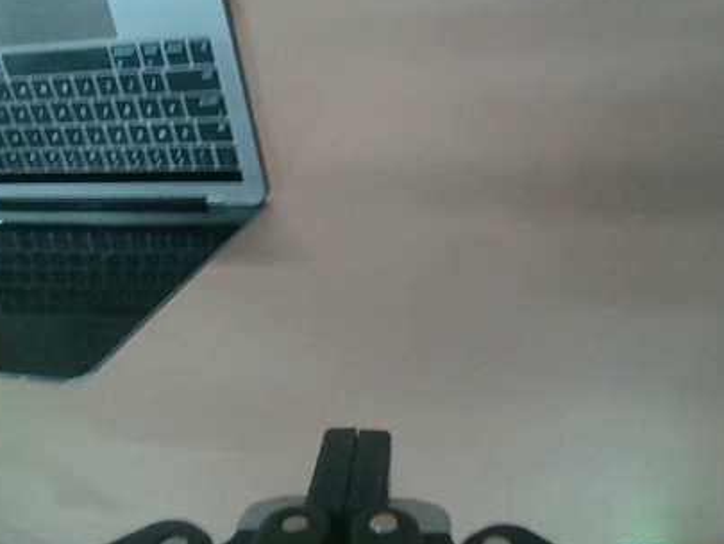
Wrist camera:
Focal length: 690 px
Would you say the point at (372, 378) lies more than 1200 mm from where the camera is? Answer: no
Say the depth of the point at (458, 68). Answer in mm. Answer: 418 mm
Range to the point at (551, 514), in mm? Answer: 593 mm
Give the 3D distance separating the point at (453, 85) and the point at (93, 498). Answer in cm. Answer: 61.7 cm
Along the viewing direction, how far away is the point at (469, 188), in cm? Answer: 45.8 cm
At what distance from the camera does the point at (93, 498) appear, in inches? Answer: 30.9 in
